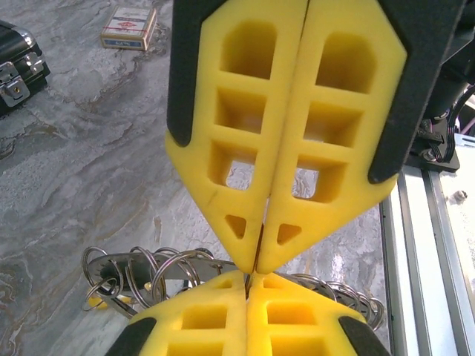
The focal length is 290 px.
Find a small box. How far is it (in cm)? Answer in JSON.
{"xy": [130, 28], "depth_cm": 39.5}
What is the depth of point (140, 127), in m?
0.316
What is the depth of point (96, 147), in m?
0.294
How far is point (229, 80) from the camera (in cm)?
6.0
